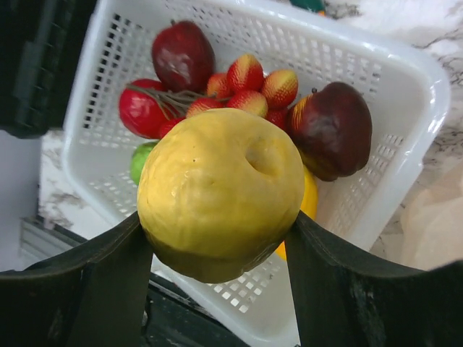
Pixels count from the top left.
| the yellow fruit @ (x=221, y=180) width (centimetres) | 6.4 |
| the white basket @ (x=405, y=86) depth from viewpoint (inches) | 7.7 |
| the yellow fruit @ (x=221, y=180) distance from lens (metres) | 0.097 |
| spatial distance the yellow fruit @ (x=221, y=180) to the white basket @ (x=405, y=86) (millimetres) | 169 |
